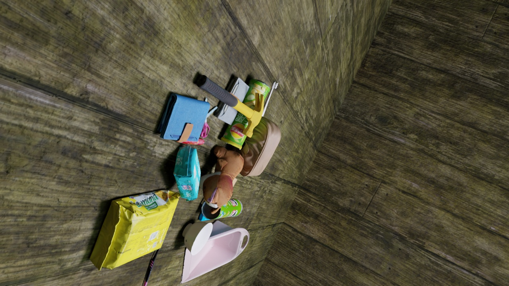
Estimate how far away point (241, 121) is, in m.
1.101
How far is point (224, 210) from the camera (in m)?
1.284
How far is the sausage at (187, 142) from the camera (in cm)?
94.7
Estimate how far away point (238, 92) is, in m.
1.042
